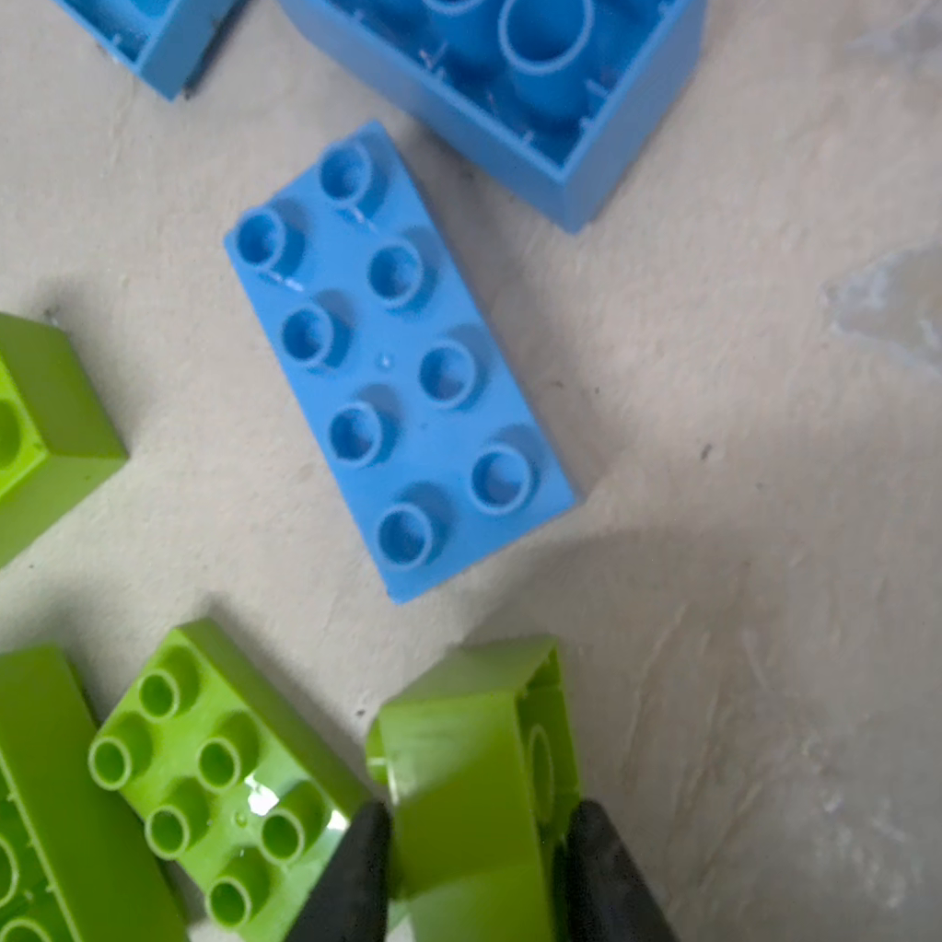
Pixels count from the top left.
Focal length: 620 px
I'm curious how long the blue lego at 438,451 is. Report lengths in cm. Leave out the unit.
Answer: 6.3
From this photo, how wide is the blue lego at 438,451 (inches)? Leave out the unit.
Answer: 1.2
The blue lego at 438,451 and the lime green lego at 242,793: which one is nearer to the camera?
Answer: blue lego
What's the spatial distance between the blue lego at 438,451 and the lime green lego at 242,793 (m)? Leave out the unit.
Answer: 0.071
